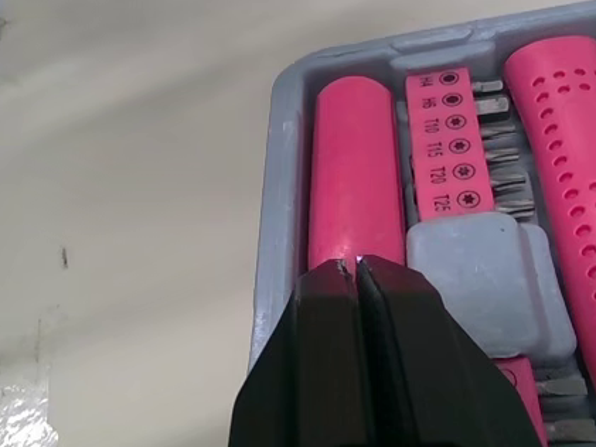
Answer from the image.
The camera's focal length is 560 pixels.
distance from camera to the surface at [401, 287]? Use cm. A rough figure will do.
The z-distance from the camera to the surface at [401, 287] is 8 cm.
Which is the far one, the surface at [75, 135] or the surface at [378, 228]?
When the surface at [75, 135] and the surface at [378, 228] are compared by camera distance, the farther is the surface at [75, 135].
Looking at this photo, what's the depth of the surface at [499, 246]? Use cm. A rough figure will do.
The surface at [499, 246] has a depth from the camera of 11 cm.
